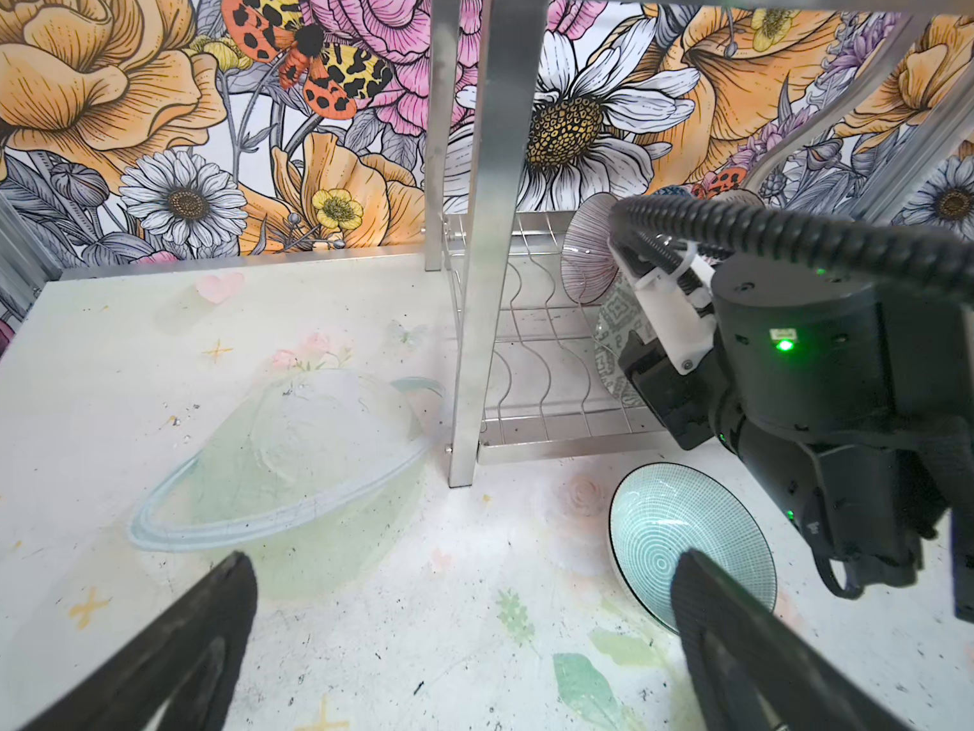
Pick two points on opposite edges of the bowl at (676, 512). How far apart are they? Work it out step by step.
Physical size: about 10.6 cm
Edge pixels: (613, 559), (758, 526)
Apparent size = sqrt((758 - 613)^2 + (559 - 526)^2) = 149 px
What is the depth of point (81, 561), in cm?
32.2
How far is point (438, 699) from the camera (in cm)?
28.5
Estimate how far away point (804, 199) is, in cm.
68.8
